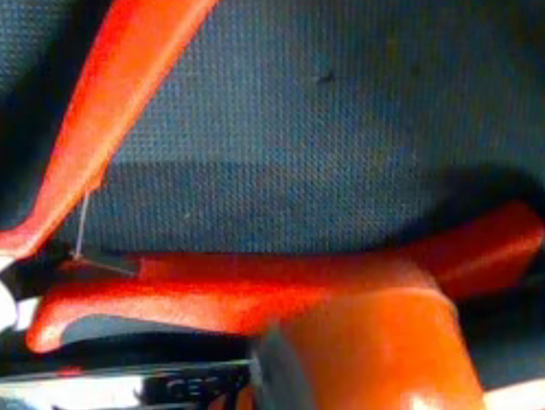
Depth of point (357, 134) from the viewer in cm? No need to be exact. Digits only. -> 10
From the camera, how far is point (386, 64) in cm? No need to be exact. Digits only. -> 10
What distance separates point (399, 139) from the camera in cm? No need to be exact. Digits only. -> 10
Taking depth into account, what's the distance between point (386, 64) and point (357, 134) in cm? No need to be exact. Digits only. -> 1
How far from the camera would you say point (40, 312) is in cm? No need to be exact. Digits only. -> 10
